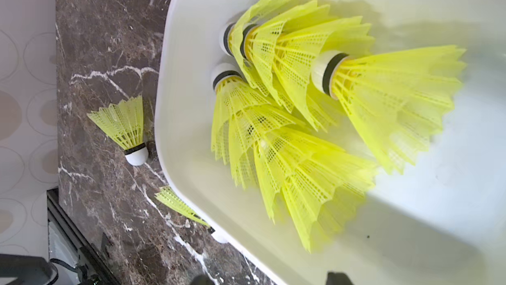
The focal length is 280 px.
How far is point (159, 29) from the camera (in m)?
0.325
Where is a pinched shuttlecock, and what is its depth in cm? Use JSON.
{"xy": [119, 119], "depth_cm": 32.7}
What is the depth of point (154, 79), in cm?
34.2
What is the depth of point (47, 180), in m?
0.652
